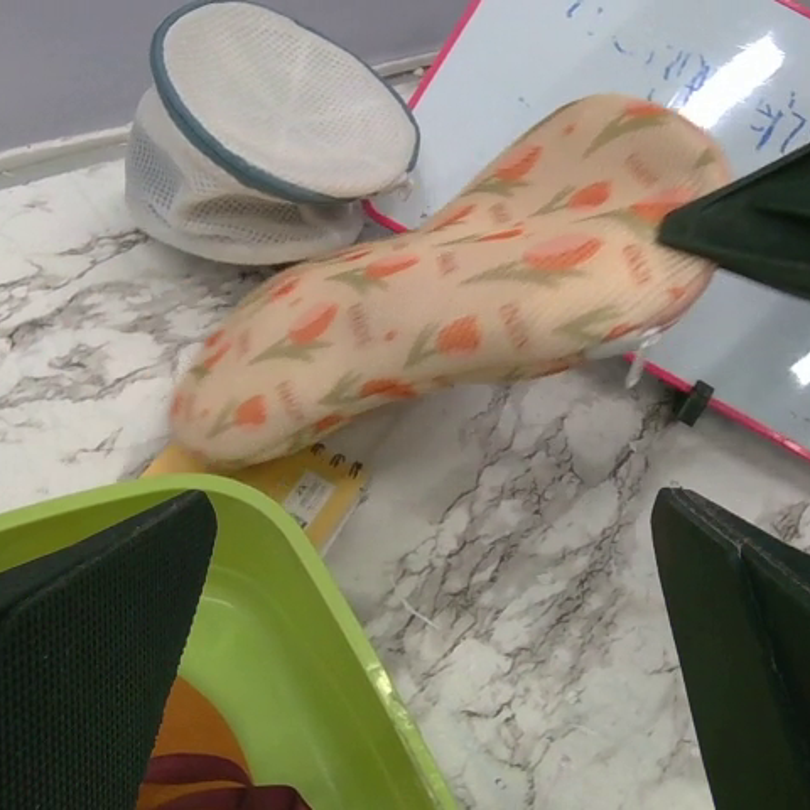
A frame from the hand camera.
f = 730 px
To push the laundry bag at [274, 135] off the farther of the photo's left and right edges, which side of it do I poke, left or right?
left
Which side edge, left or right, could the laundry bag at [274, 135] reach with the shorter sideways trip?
left
